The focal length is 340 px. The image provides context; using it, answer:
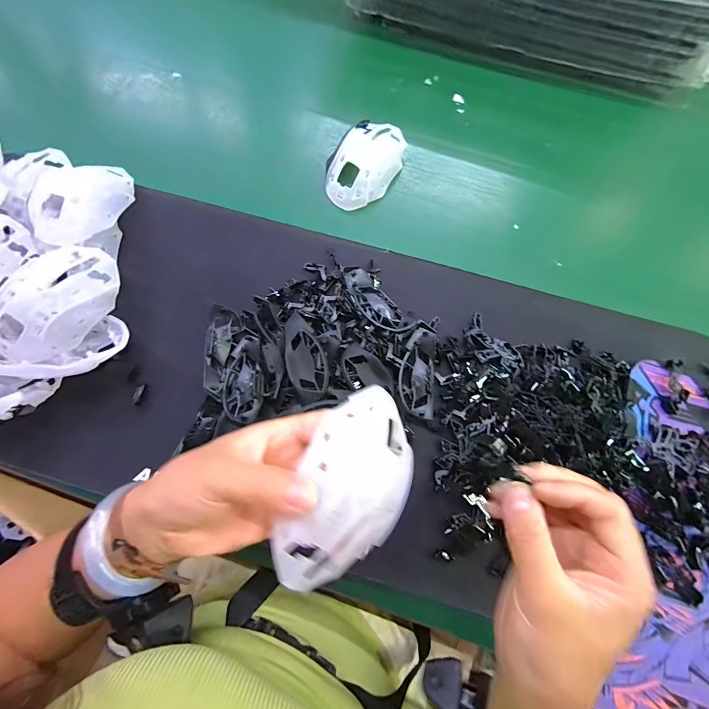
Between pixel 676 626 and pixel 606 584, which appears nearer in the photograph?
pixel 606 584

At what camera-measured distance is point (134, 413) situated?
31.0 cm

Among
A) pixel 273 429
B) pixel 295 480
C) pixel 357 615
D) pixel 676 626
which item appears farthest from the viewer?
pixel 357 615

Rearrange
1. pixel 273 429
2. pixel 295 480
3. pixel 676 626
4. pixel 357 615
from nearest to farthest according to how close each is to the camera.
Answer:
1. pixel 295 480
2. pixel 273 429
3. pixel 676 626
4. pixel 357 615

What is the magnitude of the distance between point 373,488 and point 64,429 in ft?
0.993

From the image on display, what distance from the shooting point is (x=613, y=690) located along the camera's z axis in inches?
10.61

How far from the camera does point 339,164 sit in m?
0.365

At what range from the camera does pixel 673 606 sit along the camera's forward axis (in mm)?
280

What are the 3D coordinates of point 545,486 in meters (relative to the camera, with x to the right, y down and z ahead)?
(0.106, 0.073, 0.186)

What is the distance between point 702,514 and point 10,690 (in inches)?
20.99

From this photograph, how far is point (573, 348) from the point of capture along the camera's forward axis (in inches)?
12.87

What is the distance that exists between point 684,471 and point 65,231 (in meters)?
0.588

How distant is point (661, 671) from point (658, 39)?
635 mm

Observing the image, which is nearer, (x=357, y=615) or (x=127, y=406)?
(x=127, y=406)

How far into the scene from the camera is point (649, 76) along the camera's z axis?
433mm

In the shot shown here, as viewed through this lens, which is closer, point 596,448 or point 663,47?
point 596,448

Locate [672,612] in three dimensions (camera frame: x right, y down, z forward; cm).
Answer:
(26.3, 21.3, 27.9)

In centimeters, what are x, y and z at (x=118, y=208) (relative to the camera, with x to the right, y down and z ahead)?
(-24.0, -14.9, 34.3)

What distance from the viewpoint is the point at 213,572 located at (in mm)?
375

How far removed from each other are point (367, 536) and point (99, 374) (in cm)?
28.7

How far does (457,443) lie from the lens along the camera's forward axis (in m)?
0.301

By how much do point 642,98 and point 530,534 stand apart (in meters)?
0.603

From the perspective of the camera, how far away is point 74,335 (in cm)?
30.3
